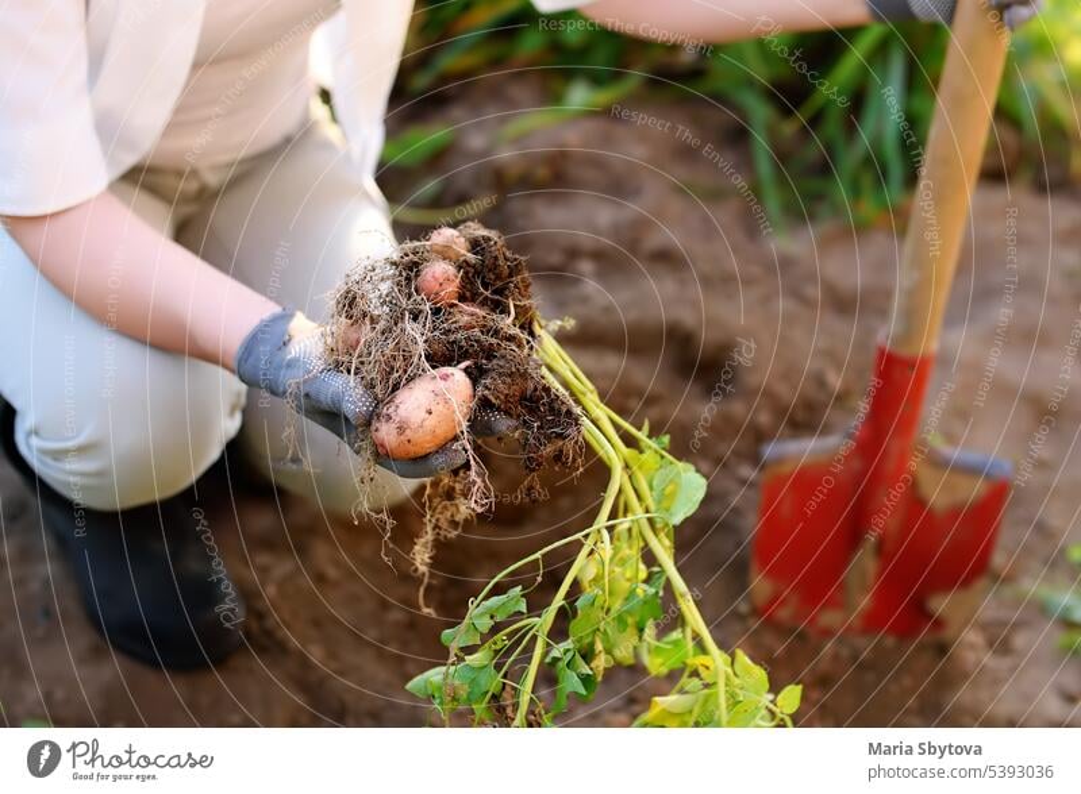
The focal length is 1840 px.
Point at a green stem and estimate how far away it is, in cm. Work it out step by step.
Position in the image: (572, 571)
Opposite edges: (518, 725), (610, 444)
Size in pixels = sqrt((610 - 518)**2 + (725 - 444)**2) = 296 px
Physical size ~ 19.4 cm
Depth = focal length * physical size / size in pixels = 1840 * 19.4 / 296 = 120.6 cm
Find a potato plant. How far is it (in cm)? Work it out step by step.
Position in the image: (601, 601)
Opposite edges: (549, 723), (634, 427)
Size in pixels = sqrt((634 - 549)**2 + (723 - 427)**2) = 308 px
Physical size ~ 20.8 cm
Depth = focal length * physical size / size in pixels = 1840 * 20.8 / 308 = 124.3 cm
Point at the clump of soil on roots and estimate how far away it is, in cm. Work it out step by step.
Position in the image: (446, 343)
Opposite edges: (406, 243), (524, 497)
Size in pixels = sqrt((524 - 406)**2 + (497 - 243)**2) = 280 px
Physical size ~ 18.4 cm
Depth = focal length * physical size / size in pixels = 1840 * 18.4 / 280 = 120.9 cm
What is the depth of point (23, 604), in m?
1.59
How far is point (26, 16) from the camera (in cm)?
123.4
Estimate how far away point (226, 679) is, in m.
1.55
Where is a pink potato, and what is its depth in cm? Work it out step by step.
Position in the image: (423, 415)
Opposite edges: (376, 448), (469, 380)
Size in pixels = sqrt((469 - 376)**2 + (448 - 380)**2) = 115 px
Physical size ~ 7.3 cm
Depth = focal length * physical size / size in pixels = 1840 * 7.3 / 115 = 116.8 cm
